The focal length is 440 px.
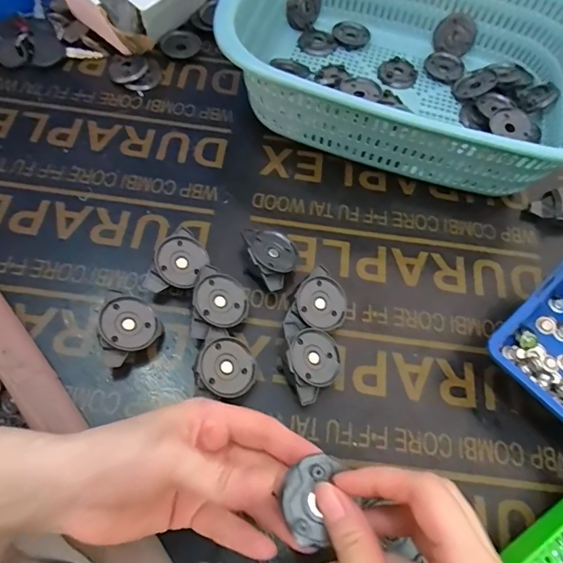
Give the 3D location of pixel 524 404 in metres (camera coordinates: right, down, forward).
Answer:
(0.188, 0.095, 0.339)

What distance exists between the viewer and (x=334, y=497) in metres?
0.205

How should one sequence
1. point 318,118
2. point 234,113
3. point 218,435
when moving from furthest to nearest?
point 234,113 > point 318,118 > point 218,435

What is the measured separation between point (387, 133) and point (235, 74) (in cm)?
20.3

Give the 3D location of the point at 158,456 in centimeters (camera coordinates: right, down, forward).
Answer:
(-6.2, 8.8, 21.4)

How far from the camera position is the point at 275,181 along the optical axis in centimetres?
41.8

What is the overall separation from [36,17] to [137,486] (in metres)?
0.502

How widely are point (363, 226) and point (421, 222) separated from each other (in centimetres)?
5.7

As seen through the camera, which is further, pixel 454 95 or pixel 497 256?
pixel 454 95

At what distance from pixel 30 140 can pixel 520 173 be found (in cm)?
44.0

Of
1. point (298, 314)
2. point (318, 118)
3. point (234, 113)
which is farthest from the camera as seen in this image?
point (234, 113)

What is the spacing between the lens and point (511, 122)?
0.442 m

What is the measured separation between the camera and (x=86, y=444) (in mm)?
220

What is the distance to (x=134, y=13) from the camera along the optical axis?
423mm

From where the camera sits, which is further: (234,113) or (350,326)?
(234,113)

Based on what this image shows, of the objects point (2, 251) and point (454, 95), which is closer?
point (2, 251)

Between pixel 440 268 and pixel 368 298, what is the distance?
7.4cm

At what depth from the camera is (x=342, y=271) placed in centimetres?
37.7

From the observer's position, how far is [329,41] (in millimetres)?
493

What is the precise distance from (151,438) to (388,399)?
18.5 cm

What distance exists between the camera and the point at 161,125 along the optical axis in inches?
17.12

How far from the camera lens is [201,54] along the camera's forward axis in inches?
19.08

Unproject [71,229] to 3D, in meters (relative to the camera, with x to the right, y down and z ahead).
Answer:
(-0.179, -0.044, 0.370)
